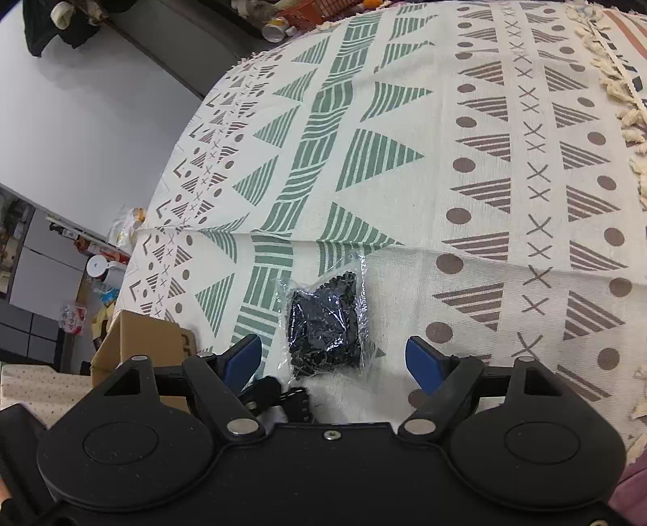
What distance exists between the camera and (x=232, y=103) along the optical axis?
1.521 feet

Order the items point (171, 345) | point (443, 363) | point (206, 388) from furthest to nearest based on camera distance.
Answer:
point (171, 345) → point (443, 363) → point (206, 388)

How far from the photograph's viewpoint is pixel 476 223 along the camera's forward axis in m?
0.190

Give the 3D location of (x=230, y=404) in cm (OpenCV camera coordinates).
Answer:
(-2.4, 3.3, 6.4)

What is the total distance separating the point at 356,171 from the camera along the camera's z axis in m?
0.250

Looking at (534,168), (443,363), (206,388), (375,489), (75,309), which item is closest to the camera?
(375,489)

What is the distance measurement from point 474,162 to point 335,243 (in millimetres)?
128

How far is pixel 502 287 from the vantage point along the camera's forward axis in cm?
17.0

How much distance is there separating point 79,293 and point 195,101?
181.1 cm

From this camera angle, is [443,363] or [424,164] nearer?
[443,363]

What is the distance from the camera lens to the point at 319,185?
0.267m

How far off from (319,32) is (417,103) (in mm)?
309

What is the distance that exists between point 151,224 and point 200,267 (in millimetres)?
219

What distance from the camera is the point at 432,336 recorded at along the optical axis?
185 millimetres

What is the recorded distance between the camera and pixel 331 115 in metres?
0.307

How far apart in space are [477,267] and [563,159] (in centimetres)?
11.7

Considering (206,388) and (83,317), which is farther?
(83,317)

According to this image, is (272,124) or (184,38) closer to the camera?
(272,124)

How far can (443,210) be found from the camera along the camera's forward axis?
0.205m

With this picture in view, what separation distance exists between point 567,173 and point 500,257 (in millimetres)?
91

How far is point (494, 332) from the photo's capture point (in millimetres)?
165

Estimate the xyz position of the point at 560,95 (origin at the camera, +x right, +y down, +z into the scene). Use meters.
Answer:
(0.205, -0.154, 0.179)

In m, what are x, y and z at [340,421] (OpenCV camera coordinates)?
(0.006, 0.109, 0.194)
